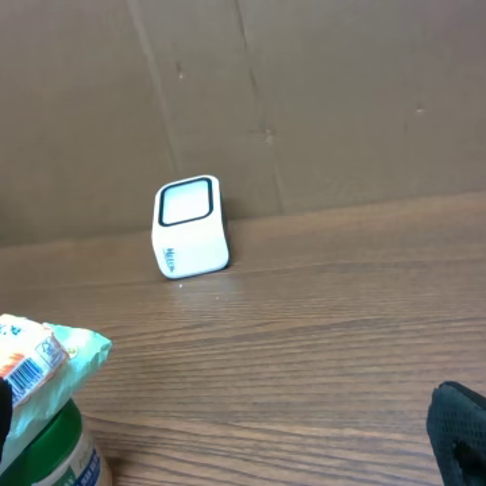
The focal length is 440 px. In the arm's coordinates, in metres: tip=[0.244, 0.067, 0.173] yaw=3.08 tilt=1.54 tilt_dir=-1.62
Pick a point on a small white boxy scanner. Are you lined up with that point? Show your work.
Small white boxy scanner: at (191, 242)
Where the gripper would land, going straight down: below the picture
Offset right in the picture ≈ -0.079 m
Offset up in the picture ≈ 0.406 m
Picture right, in the arm's axes = (cos(yaw), sin(yaw)) = (cos(3.08), sin(3.08)) = (-0.998, 0.062)
Picture up, in the arm's axes = (-sin(yaw), cos(yaw)) = (-0.062, -0.998)
Move = offset right * picture right + offset up * picture up = -0.079 * (-0.998, 0.062) + 0.406 * (-0.062, -0.998) = (0.054, -0.410) m
Goal = tip + move = (0.244, 0.067) + (0.054, -0.410) = (0.298, -0.343) m
Length of the move = sqrt(0.054^2 + (-0.410)^2) = 0.414 m
Lined up (within 0.02 m)? 0.414 >= 0.02, so no
